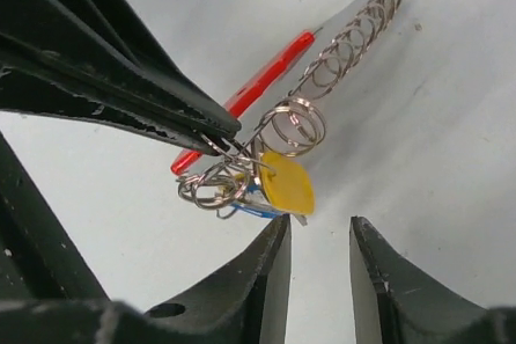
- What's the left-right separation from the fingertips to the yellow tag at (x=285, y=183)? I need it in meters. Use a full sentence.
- Centering the tool tip on the yellow tag at (x=285, y=183) calls for a sideways translation of 0.013 m to the left.
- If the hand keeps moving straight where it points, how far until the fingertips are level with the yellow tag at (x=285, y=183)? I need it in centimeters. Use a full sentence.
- Depth-wise, along the approach, the yellow tag at (x=285, y=183) lies in front of the fingers by 2.4 cm.
